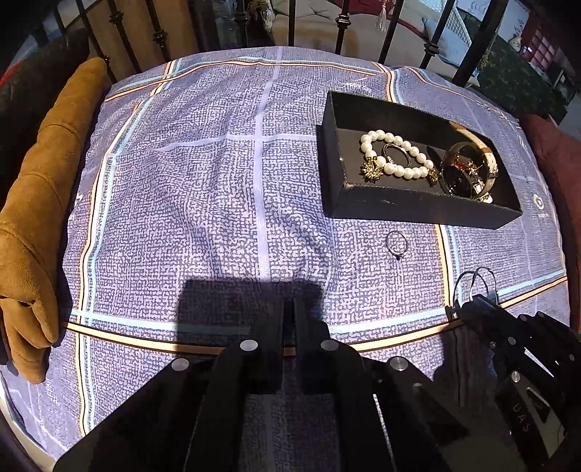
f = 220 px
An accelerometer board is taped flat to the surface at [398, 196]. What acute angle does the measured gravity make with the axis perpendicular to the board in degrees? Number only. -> 88
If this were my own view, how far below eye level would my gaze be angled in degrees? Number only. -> 70
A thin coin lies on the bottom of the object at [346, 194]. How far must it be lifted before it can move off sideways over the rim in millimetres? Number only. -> 39
